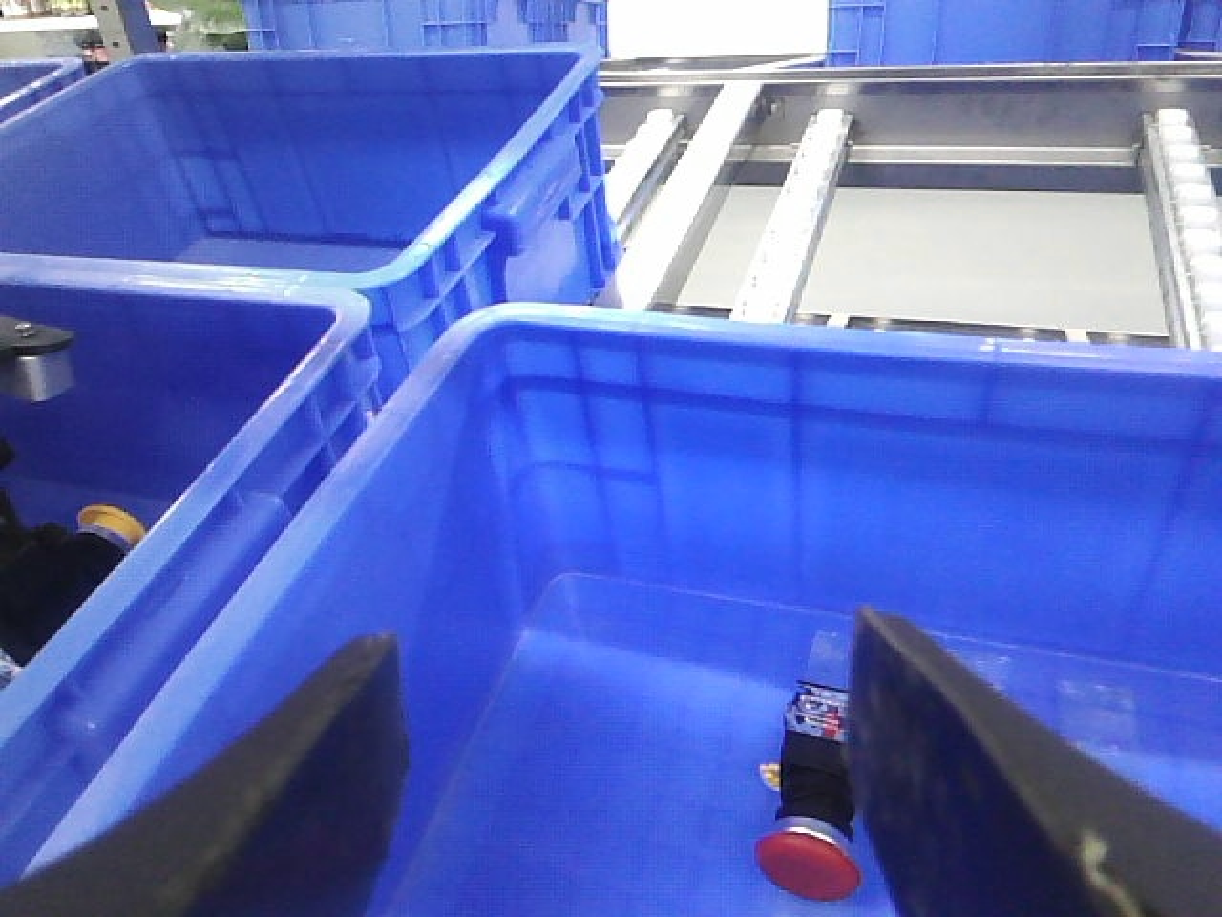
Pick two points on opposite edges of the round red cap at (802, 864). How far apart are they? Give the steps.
Actual span: about 3.6 cm
Opposite edges: (757, 849), (858, 883)
Span in pixels = sqrt((858 - 757)^2 + (883 - 849)^2) = 107 px
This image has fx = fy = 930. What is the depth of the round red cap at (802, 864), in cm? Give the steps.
Depth = focal length * actual span / span in pixels = 930 * 3.6 / 107 = 31.3 cm
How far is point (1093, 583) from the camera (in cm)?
36.6
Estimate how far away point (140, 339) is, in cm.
45.1
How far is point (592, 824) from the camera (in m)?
0.370
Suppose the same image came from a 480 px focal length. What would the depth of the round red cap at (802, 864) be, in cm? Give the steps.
Depth = focal length * actual span / span in pixels = 480 * 3.6 / 107 = 16.1 cm
